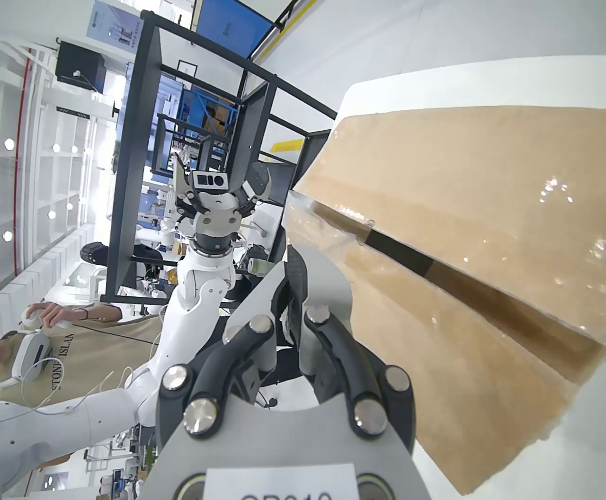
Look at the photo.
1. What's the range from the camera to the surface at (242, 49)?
338.1 cm
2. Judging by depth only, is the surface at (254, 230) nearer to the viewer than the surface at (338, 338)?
no
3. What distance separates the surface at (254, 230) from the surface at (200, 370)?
238.1 cm
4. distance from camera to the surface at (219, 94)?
90.1 cm
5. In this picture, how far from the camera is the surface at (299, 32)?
231.7 cm
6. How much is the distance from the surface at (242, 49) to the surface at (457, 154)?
455.2 cm
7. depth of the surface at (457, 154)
16.7 cm
